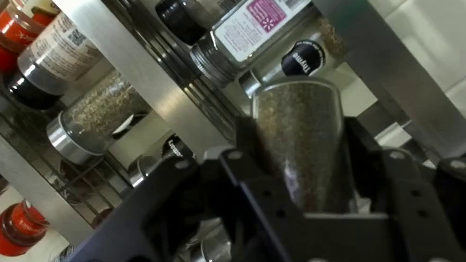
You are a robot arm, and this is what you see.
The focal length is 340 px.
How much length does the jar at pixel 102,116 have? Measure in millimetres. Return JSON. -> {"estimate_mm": 70}
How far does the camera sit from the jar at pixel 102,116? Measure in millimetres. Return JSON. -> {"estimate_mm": 242}
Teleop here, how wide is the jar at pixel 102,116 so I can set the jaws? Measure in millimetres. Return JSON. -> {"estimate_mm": 40}
